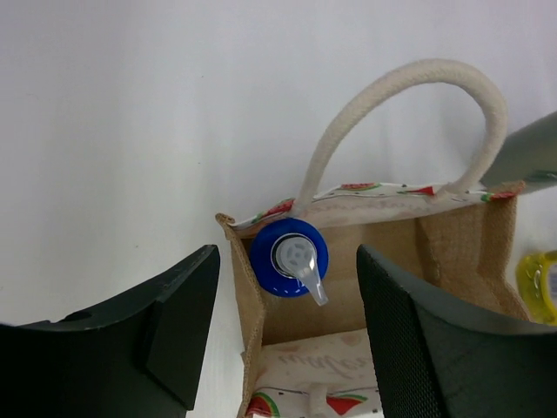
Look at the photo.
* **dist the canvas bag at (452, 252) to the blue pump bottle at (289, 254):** 18.0cm.
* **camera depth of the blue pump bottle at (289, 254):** 19.3cm.
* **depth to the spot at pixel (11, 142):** 36.9cm.
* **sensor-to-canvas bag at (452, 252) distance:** 29.8cm.
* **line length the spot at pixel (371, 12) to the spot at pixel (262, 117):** 20.2cm.
